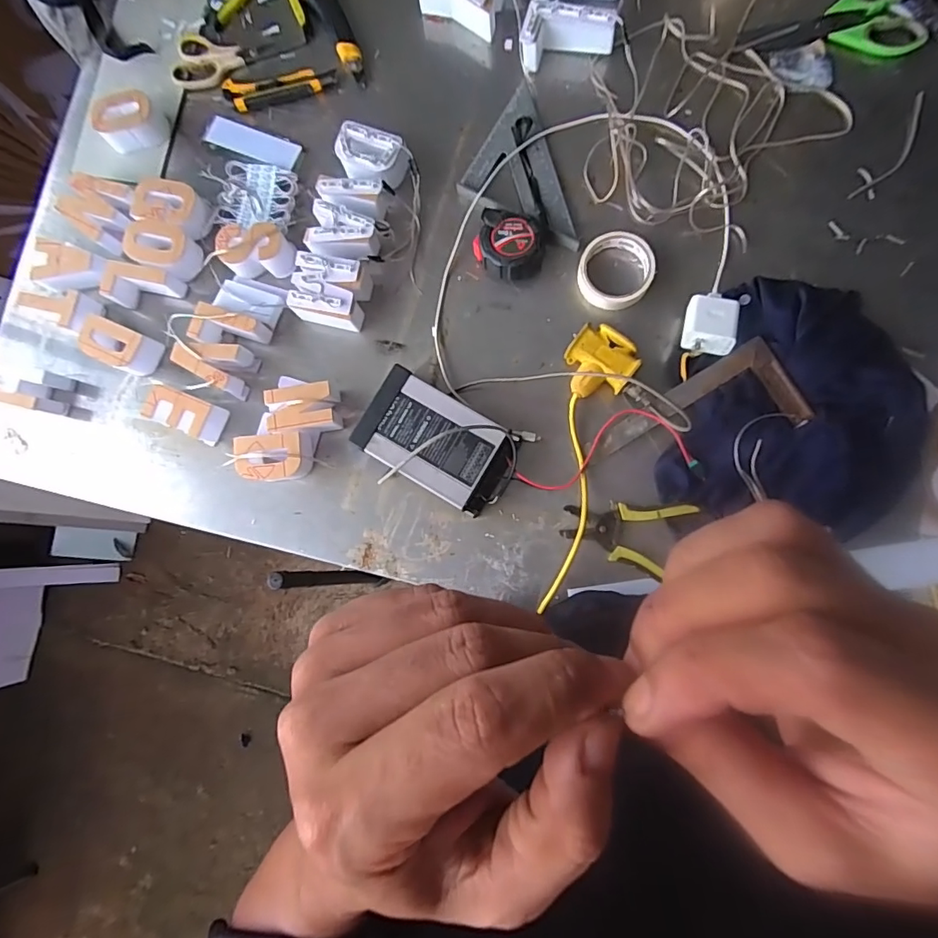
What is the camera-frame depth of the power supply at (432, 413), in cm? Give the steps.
Edge pixels: (369, 404), (505, 486)
Actual size across the view ~ 19.0 cm
Apparent size = sqrt((505 - 369)**2 + (486 - 404)**2) = 159 px
Focal length ~ 510 px
Depth = focal length * actual size / apparent size = 510 * 19.0 / 159 = 60.9 cm
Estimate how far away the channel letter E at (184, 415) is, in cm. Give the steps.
Edge pixels: (145, 396), (224, 430)
Actual size across the view ~ 10.9 cm
Apparent size = sqrt((224 - 145)**2 + (430 - 396)**2) = 86 px
Depth = focal length * actual size / apparent size = 510 * 10.9 / 86 = 64.6 cm
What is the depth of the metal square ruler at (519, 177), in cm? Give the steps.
Edge pixels: (521, 83), (575, 250)
Actual size across the view ~ 22.8 cm
Apparent size = sqrt((575 - 521)**2 + (250 - 83)**2) = 176 px
Depth = focal length * actual size / apparent size = 510 * 22.8 / 176 = 66.1 cm
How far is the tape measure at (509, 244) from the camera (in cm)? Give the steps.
Edge pixels: (472, 246), (545, 246)
Actual size across the view ~ 9.1 cm
Apparent size = 545 - 472 = 73 px
Depth = focal length * actual size / apparent size = 510 * 9.1 / 73 = 63.6 cm
